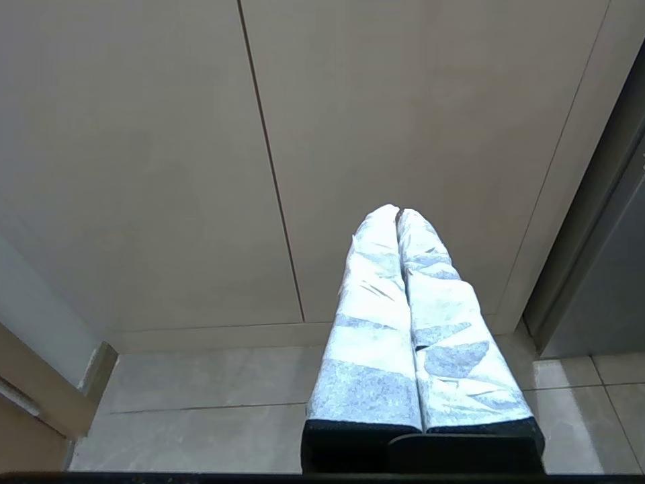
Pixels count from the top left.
The depth of the spot at (x=504, y=224) is 0.849 m.
The vector from the spot at (x=306, y=318) to the spot at (x=320, y=70) has a length of 0.641 m.
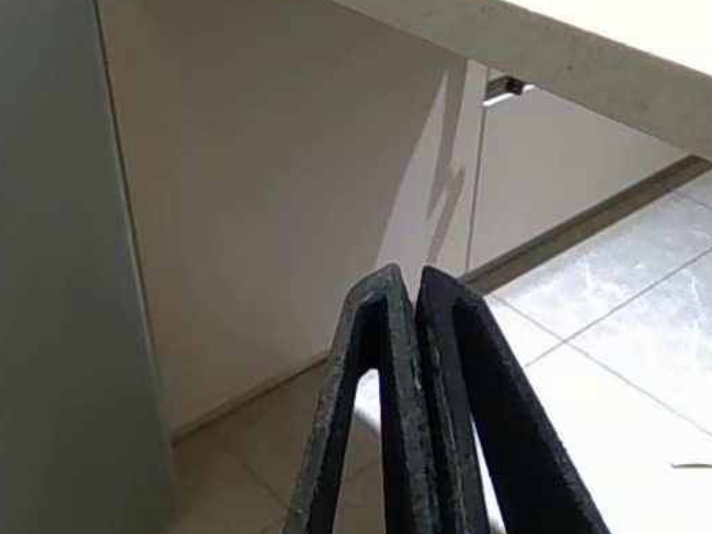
The depth of the spot at (x=648, y=429) is 1.484 m.
The vector from the spot at (x=186, y=306) to the spot at (x=156, y=237) has a length of 0.140 m.
